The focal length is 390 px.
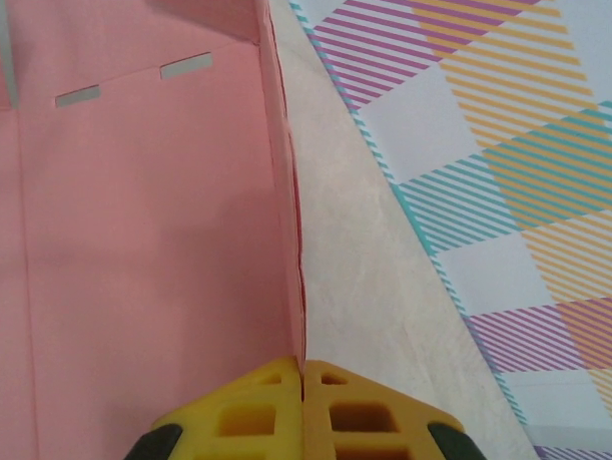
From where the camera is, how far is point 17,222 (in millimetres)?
156

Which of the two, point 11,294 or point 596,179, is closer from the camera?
point 11,294

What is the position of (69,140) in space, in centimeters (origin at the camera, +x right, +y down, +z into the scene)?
(-10.2, -3.8, 16.6)

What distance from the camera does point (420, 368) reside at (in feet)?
1.117

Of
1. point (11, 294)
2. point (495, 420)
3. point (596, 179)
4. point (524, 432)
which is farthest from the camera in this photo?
point (524, 432)

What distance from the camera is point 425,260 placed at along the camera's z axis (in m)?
0.393

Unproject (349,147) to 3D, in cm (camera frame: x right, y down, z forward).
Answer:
(3.8, -7.3, 35.0)

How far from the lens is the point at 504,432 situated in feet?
1.370

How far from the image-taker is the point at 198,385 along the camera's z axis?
0.458ft

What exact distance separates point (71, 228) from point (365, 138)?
299mm

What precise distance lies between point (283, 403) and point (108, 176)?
0.440 feet

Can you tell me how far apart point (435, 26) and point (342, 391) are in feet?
1.079

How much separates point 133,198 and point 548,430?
545mm

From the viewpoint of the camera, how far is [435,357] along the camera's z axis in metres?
0.362

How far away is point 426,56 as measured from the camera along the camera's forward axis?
1.098ft

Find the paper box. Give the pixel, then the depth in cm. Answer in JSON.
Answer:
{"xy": [131, 244], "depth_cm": 15.7}

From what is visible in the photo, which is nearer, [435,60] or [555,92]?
[555,92]

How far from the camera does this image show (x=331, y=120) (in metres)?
0.342
